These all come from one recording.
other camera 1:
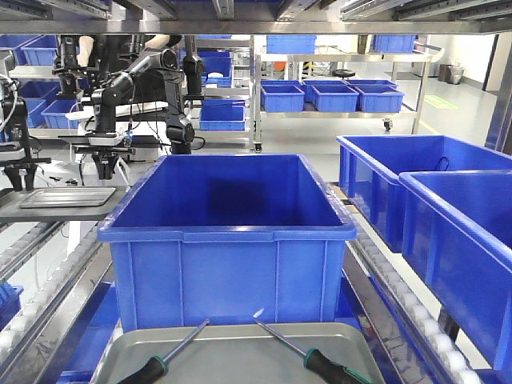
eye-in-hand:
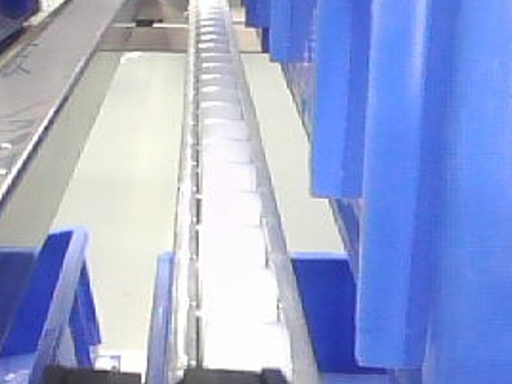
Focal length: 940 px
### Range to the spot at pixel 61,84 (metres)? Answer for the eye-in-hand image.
approximately 0.48 m

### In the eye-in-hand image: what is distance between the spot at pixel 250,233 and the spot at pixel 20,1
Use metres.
approximately 0.44 m

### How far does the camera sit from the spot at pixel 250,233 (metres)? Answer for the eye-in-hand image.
approximately 0.34 m

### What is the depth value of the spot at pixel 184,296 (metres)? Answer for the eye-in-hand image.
approximately 0.29 m

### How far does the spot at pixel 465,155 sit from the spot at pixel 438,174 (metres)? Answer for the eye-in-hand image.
approximately 0.01 m

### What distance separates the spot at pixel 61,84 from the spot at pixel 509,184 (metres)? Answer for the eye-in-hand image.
approximately 0.34 m

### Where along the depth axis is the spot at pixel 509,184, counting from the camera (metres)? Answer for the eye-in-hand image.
approximately 0.18 m

